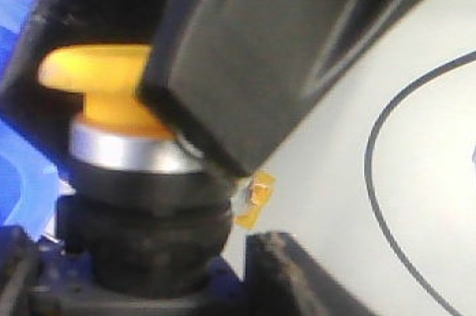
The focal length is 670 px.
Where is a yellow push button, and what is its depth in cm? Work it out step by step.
Position in the image: (104, 72)
Edges: (106, 45), (106, 130)
Apparent size = 130 - 45 = 85 px
Real size ≈ 1.3 cm
Distance from the camera = focal length · real size / apparent size = 670 · 1.3 / 85 = 10.2 cm
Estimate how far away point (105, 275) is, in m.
0.106
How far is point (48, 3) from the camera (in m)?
0.117
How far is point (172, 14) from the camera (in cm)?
8.4
